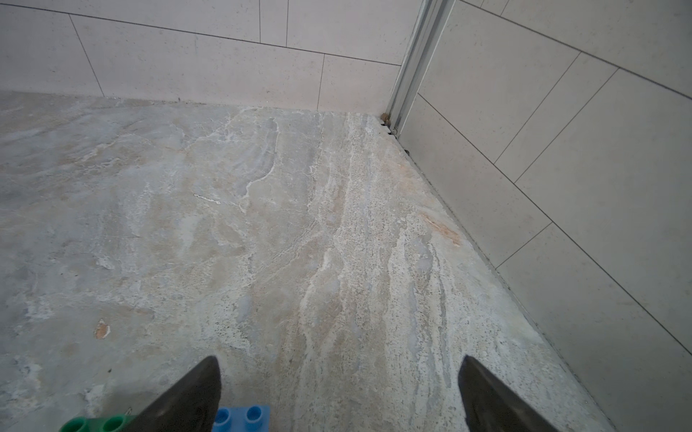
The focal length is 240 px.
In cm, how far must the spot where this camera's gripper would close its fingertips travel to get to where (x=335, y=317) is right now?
10.1

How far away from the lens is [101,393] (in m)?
0.14

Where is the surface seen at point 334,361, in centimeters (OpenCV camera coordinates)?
(-0.1, 8.9, 17.4)

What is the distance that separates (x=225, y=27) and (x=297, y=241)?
11.87 inches

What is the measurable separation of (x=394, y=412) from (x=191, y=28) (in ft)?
1.48

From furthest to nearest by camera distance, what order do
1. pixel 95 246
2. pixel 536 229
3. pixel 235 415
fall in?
pixel 536 229 → pixel 95 246 → pixel 235 415

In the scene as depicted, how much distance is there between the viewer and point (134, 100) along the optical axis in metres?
0.34

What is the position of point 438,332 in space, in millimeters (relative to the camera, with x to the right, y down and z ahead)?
(86, 82, 205)

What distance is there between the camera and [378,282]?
225 millimetres

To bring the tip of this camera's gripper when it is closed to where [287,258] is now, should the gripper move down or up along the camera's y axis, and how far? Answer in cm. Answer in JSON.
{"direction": "up", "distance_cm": 2.4}

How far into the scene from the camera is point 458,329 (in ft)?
0.69

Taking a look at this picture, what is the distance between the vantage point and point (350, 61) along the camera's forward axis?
402 mm

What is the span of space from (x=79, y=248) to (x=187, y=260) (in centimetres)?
7.9

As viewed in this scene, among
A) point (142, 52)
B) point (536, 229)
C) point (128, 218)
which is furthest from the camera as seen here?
point (142, 52)

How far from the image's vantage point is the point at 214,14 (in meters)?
0.32

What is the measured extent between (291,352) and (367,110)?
0.43 m

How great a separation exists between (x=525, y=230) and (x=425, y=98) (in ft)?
0.84

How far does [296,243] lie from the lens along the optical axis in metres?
0.23

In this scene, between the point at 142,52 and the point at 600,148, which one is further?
the point at 142,52

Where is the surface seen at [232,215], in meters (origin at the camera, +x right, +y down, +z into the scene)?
(-0.102, -0.011, 0.240)

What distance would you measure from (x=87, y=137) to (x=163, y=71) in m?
0.13

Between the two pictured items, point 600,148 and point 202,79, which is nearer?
point 600,148

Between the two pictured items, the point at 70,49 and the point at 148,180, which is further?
the point at 70,49

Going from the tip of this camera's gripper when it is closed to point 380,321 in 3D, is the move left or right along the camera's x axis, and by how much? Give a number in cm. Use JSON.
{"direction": "right", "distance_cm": 3.6}

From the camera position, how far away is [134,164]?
0.26 metres

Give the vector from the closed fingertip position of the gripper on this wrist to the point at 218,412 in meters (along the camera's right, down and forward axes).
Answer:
(-0.061, 0.038, 0.030)

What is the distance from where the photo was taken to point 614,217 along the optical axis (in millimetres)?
217
